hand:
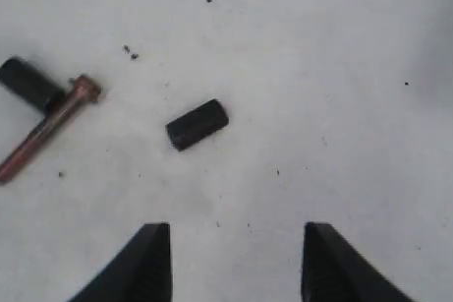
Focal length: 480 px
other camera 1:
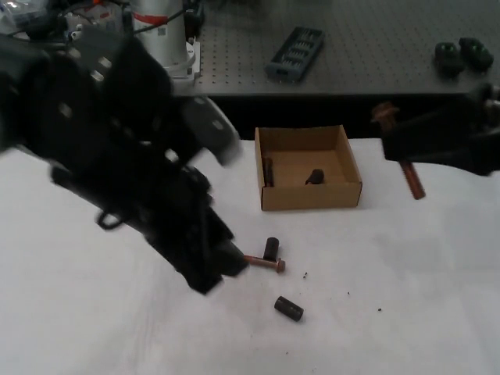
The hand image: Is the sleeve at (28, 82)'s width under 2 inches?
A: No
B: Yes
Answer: B
